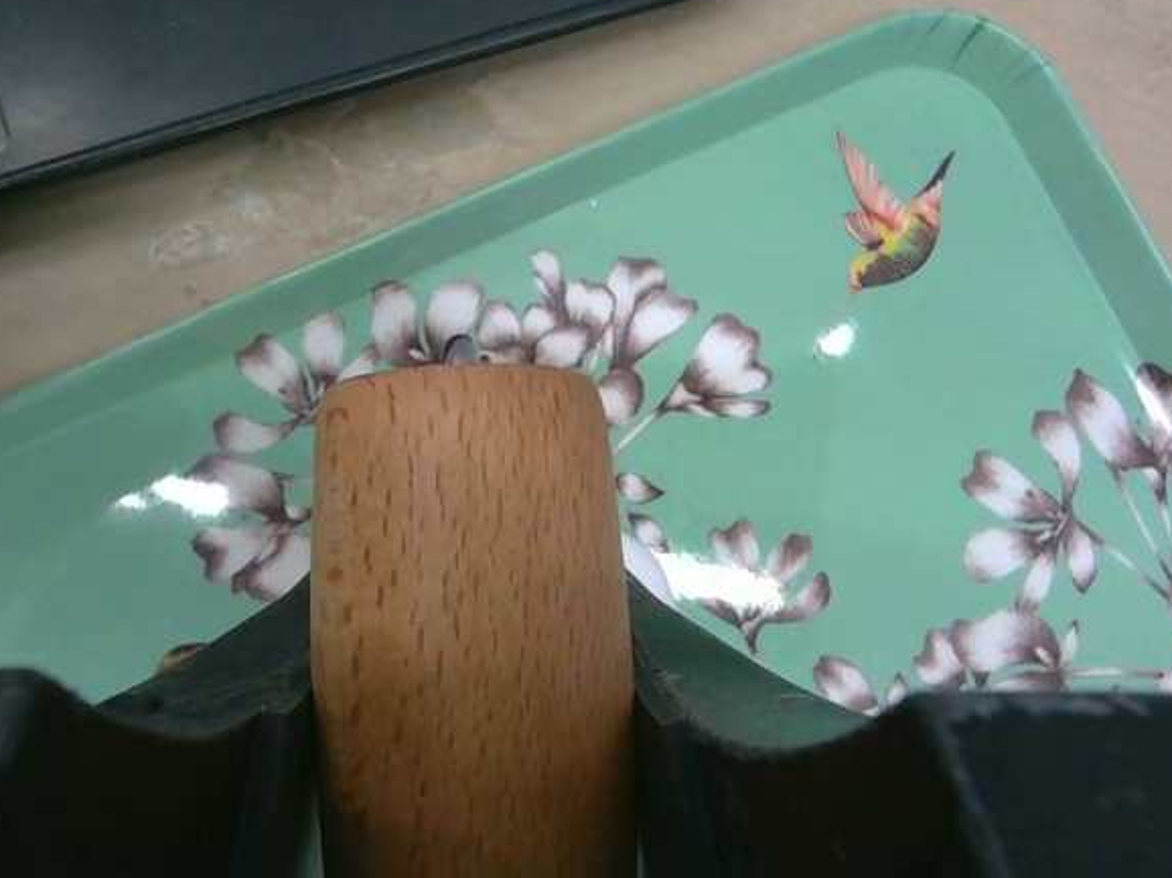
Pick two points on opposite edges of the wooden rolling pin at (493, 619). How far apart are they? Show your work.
True size ≈ 3.2 cm
Edges: (311, 622), (628, 618)
Apparent size = sqrt((628 - 311)^2 + (622 - 618)^2) = 317 px
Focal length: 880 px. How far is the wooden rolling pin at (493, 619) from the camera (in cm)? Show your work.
Distance from the camera = focal length * true size / apparent size = 880 * 3.2 / 317 = 8.9 cm
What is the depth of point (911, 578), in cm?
26.7
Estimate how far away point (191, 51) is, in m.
0.277
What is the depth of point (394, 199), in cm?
27.5
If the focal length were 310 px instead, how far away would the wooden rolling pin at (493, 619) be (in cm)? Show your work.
Distance from the camera = focal length * true size / apparent size = 310 * 3.2 / 317 = 3.1 cm
